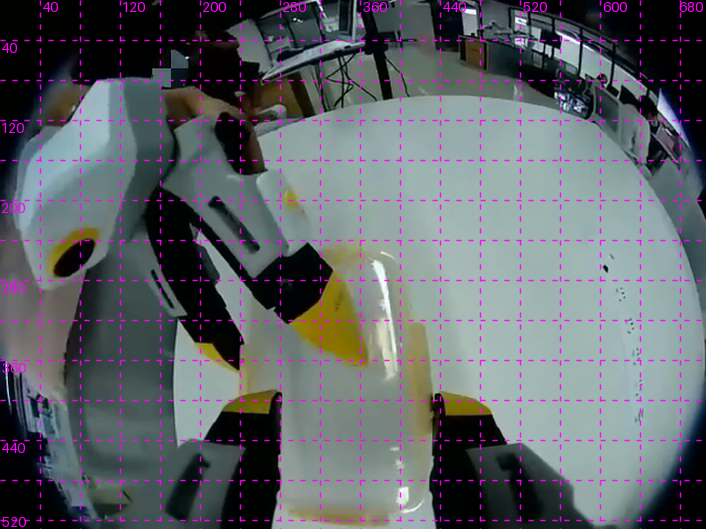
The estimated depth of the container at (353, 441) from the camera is 16.5 centimeters.
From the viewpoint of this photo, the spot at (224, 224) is 7.2 centimeters away.
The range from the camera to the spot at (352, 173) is 30.3 centimeters.
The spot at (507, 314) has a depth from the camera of 18.2 centimeters.
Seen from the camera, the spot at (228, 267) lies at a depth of 27.9 centimeters.
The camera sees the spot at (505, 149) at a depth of 27.7 centimeters.
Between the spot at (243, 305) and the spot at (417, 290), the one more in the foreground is the spot at (417, 290).
